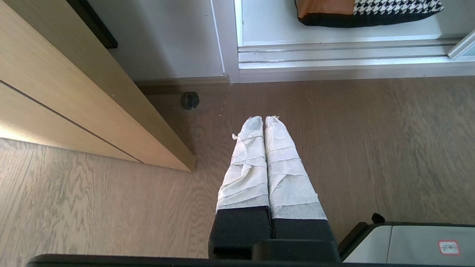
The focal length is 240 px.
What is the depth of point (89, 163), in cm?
76.3
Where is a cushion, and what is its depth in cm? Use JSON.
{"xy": [367, 13], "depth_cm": 72.8}
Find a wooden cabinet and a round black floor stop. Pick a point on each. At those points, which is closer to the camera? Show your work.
Wooden cabinet: pixel (74, 96), depth ≈ 31.4 cm
Round black floor stop: pixel (189, 100), depth ≈ 82.1 cm
Comparison: 31.4 < 82.1
Closer: wooden cabinet
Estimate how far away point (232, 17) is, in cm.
57.2
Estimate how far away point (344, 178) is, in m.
0.723
